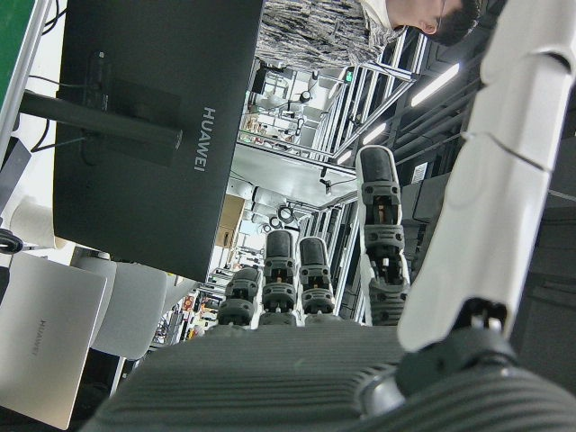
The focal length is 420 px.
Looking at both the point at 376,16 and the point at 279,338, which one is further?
the point at 376,16

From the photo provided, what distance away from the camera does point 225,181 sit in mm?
711

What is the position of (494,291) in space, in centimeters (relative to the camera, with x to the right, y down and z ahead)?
(4.3, 1.5, 8.7)

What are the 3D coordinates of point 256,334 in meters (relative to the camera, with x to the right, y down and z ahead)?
(-0.010, 0.035, 0.126)

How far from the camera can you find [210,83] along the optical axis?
0.663 m

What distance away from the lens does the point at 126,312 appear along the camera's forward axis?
2.062 meters

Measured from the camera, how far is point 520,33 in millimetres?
97

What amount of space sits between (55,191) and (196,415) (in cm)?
81.5

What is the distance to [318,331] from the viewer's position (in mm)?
129

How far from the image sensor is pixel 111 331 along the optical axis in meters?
2.007

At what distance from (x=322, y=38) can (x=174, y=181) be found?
40.09 inches

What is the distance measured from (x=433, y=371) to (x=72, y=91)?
781 millimetres

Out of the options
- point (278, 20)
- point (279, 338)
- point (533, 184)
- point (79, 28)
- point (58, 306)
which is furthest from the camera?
point (278, 20)

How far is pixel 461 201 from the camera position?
0.315 feet

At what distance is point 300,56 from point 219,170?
3.313 feet

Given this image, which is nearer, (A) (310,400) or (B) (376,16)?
(A) (310,400)

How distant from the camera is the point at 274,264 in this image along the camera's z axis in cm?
23.8

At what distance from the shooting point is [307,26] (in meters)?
1.466

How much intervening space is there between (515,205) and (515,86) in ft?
0.089

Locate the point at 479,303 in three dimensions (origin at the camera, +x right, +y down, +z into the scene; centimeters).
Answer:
(4.0, 1.8, 8.9)

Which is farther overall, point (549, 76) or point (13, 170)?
point (13, 170)

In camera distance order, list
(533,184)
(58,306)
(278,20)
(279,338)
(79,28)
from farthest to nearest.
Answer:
1. (278,20)
2. (58,306)
3. (79,28)
4. (279,338)
5. (533,184)

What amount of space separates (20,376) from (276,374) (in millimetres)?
956
